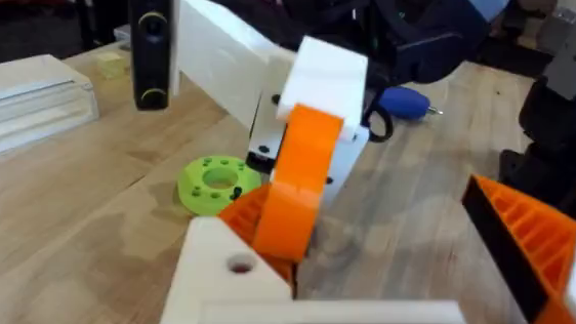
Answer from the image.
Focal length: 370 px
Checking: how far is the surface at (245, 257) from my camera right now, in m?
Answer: 0.11 meters.
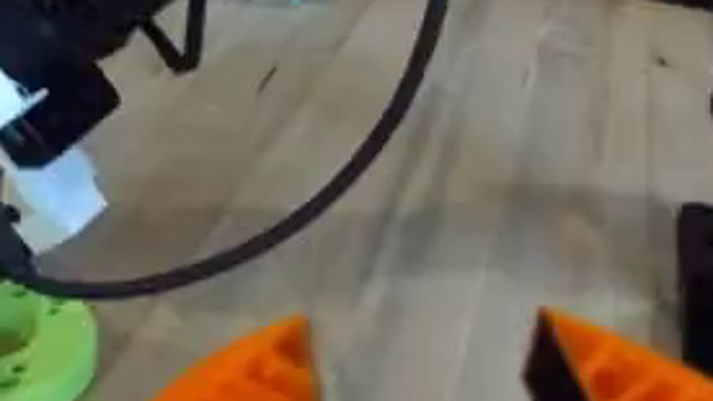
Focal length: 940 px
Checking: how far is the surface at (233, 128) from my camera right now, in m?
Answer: 0.61 meters.
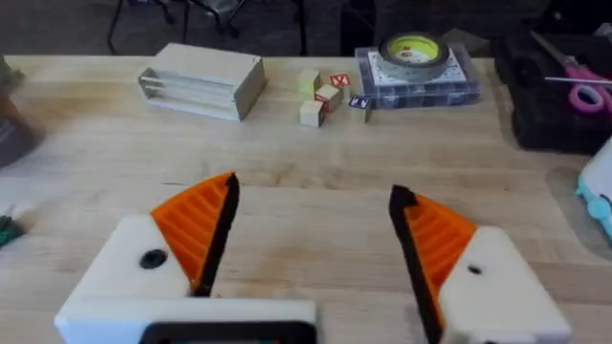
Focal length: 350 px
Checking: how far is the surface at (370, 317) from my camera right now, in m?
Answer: 0.37 meters.
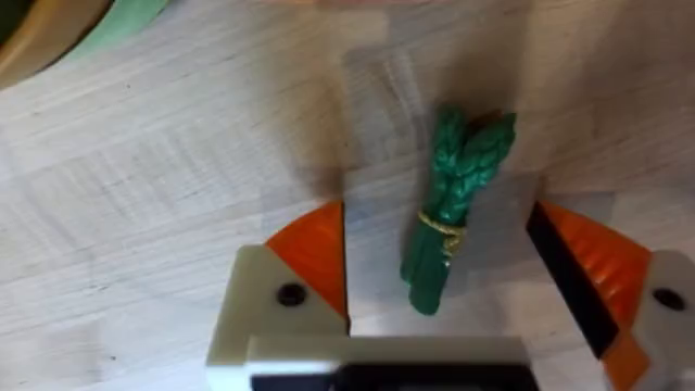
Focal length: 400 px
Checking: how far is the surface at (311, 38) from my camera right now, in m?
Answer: 0.17 meters.
